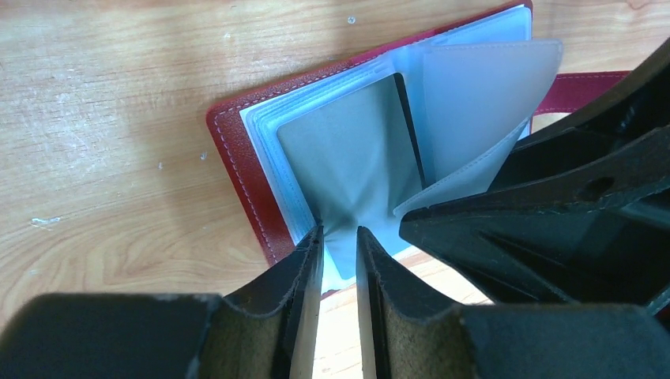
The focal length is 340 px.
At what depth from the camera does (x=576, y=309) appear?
0.033 m

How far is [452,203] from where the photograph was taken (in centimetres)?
13.0

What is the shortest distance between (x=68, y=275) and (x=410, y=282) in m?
0.117

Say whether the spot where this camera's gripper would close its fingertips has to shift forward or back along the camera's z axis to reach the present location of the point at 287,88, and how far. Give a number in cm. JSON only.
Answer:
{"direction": "back", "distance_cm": 2.3}

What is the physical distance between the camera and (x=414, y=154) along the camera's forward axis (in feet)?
0.498

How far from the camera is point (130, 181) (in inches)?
4.57

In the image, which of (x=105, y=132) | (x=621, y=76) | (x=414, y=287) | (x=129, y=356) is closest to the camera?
(x=129, y=356)

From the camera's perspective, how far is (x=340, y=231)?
0.152m

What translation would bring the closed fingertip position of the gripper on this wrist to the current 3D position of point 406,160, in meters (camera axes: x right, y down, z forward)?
(0.030, -0.032, 0.002)

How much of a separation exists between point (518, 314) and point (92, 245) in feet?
0.441

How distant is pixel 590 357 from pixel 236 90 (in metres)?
0.120

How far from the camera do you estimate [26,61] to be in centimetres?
9.4

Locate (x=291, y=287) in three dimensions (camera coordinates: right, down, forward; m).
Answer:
(-0.012, 0.023, 0.081)

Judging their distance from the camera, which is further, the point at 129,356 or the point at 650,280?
the point at 650,280

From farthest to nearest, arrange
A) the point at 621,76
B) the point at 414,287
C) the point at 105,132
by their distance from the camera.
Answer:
the point at 621,76 → the point at 105,132 → the point at 414,287

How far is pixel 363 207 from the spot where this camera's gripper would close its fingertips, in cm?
1.6

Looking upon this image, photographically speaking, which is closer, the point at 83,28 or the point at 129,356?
the point at 129,356

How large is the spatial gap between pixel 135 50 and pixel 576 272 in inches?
6.14

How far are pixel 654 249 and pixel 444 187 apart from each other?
2.63 inches

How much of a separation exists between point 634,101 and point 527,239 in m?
0.056

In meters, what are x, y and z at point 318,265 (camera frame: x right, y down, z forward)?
(-0.008, 0.024, 0.113)

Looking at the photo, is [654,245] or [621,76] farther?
[621,76]

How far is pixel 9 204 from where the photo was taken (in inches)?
4.08

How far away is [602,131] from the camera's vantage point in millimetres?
119

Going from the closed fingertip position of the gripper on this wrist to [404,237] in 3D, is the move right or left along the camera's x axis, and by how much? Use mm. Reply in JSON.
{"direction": "right", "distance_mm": 29}

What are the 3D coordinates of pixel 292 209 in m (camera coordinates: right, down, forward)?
(-0.020, 0.007, 0.140)

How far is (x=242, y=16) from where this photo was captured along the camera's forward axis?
11.4 centimetres
